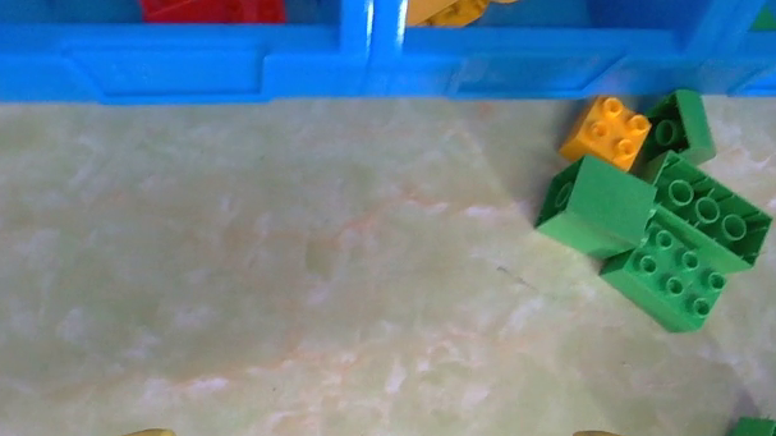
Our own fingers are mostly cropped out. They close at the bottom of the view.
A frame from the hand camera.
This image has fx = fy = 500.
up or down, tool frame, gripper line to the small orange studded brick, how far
up 0.9 cm
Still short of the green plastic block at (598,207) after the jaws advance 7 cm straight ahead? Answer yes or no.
yes
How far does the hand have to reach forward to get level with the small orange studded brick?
roughly 18.5 cm
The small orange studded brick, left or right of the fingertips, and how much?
right 11.7 cm
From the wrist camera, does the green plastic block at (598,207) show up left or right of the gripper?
right
